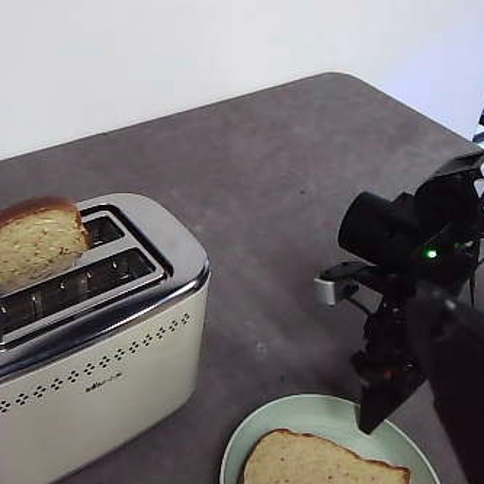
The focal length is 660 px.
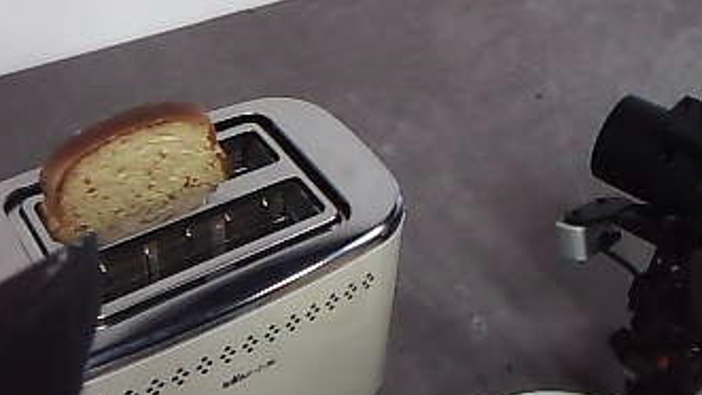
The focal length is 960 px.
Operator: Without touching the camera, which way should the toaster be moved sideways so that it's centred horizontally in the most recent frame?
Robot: Right
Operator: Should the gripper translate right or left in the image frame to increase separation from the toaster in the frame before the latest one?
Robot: Right
